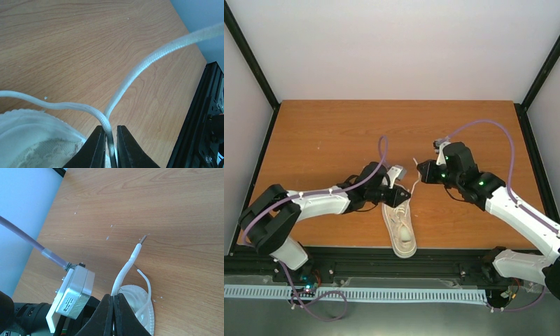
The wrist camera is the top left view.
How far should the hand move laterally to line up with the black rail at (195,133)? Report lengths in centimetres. Right 19.2 centimetres.
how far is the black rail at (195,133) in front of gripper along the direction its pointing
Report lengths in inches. 6.4 inches.
